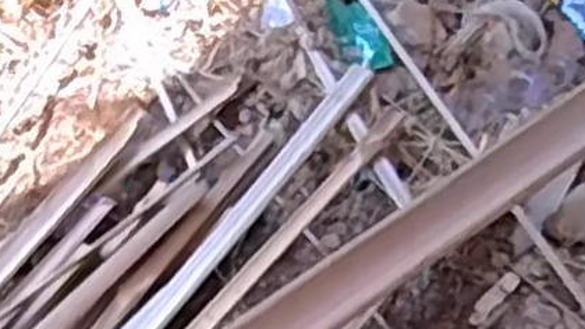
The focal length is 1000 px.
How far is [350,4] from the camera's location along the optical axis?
115.7 cm

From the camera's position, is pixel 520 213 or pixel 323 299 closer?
pixel 323 299

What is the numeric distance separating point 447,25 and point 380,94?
12.0 cm

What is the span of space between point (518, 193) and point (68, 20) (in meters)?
0.893

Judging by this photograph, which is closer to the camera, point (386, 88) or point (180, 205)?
point (180, 205)

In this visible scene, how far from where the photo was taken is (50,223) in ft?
3.319

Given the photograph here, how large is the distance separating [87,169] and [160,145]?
85mm

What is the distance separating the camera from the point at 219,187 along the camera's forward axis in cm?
103.0

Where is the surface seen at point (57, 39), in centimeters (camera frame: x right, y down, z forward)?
(-28.1, -15.0, 120.8)

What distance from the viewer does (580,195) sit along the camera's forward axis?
981 mm

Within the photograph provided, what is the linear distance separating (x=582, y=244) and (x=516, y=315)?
3.89 inches

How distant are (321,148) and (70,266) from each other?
28.6cm

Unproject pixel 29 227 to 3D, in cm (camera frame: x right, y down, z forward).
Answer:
(-26.2, 6.3, 101.6)

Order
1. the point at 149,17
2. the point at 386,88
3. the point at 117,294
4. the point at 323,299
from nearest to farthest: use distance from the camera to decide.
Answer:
the point at 323,299, the point at 117,294, the point at 386,88, the point at 149,17

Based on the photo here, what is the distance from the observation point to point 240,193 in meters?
1.010

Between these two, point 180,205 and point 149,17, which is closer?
point 180,205

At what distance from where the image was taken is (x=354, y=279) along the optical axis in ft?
1.356

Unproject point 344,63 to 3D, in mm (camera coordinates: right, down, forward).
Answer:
(58, -112, 1109)

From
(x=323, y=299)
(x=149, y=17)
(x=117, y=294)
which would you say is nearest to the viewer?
(x=323, y=299)

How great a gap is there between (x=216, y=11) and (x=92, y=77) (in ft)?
0.544

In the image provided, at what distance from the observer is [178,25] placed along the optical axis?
3.947ft

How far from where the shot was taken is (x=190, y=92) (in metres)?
1.140

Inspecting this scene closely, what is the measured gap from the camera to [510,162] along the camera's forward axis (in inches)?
16.91
